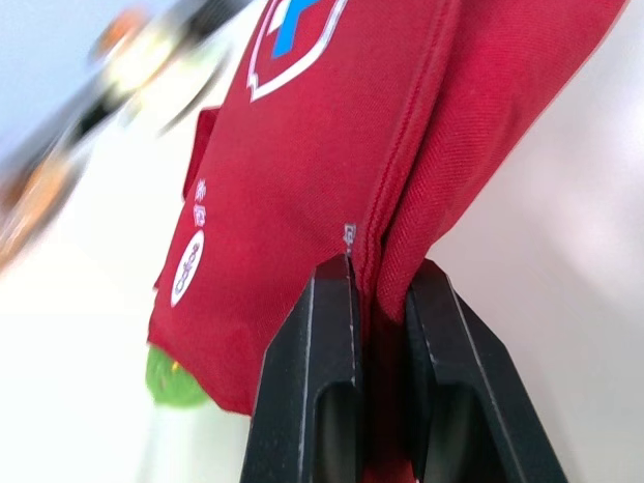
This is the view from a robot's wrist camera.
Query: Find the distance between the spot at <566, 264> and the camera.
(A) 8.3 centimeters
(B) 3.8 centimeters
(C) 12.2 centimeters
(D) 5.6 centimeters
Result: C
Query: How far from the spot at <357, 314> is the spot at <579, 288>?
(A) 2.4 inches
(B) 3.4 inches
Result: B
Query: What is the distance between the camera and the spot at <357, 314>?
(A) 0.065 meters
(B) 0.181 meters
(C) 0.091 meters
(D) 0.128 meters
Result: A
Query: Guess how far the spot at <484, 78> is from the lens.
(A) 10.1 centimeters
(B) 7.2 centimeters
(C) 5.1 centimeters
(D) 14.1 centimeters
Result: B
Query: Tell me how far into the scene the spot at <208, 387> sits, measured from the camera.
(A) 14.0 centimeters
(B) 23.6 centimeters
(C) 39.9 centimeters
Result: A
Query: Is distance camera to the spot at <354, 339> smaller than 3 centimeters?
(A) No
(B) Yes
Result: A
